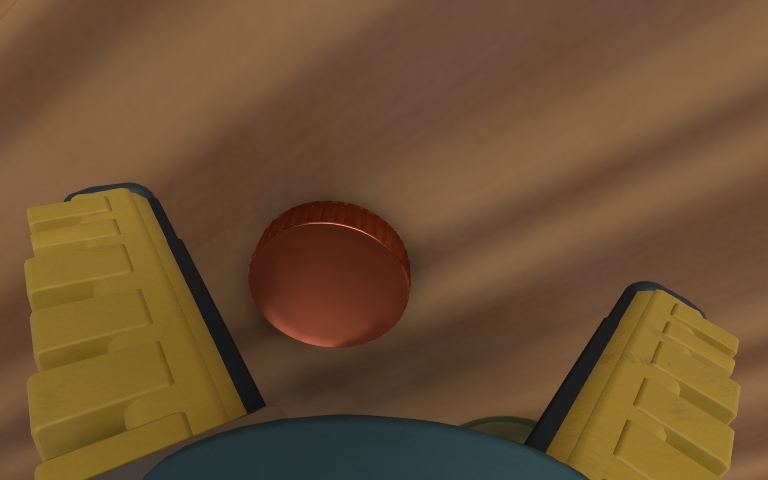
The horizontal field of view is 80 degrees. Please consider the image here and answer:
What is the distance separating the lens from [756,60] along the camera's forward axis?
12.9cm

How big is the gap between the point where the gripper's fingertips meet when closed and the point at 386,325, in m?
0.056

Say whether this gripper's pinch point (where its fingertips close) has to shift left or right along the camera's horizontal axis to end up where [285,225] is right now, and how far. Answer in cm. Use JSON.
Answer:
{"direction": "left", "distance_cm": 3.4}

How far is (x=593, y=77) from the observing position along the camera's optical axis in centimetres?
13.3

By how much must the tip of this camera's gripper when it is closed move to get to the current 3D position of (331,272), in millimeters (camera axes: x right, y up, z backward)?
(-20, 0, -39)

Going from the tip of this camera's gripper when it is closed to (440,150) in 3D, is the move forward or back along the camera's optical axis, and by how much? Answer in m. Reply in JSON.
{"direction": "forward", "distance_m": 0.030}

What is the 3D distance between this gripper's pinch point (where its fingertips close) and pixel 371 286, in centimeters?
4.3

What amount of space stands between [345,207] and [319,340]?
0.054 meters

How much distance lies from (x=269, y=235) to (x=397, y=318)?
5.5cm

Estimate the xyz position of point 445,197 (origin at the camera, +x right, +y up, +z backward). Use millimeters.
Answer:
(21, 15, -157)

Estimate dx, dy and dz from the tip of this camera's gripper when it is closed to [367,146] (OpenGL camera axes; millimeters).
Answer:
(-7, 41, -30)

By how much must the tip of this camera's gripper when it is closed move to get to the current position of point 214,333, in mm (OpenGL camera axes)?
(-29, -4, 44)

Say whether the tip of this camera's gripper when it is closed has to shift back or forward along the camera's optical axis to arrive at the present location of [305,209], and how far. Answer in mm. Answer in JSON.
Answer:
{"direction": "forward", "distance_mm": 39}

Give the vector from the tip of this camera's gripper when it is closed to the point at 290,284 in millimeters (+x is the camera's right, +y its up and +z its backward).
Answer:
(-35, -5, -43)

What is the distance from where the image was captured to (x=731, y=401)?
0.080 m

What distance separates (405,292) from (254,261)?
0.175 ft

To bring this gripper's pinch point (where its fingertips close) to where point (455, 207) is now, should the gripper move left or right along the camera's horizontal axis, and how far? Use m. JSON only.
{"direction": "right", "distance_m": 0.023}

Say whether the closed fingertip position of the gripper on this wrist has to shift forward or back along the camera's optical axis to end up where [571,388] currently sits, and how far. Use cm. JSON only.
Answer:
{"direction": "back", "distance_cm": 3.8}

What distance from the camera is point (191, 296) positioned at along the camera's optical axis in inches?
3.14

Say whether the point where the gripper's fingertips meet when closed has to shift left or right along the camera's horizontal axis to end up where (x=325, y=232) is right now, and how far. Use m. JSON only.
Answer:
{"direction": "left", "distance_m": 0.021}
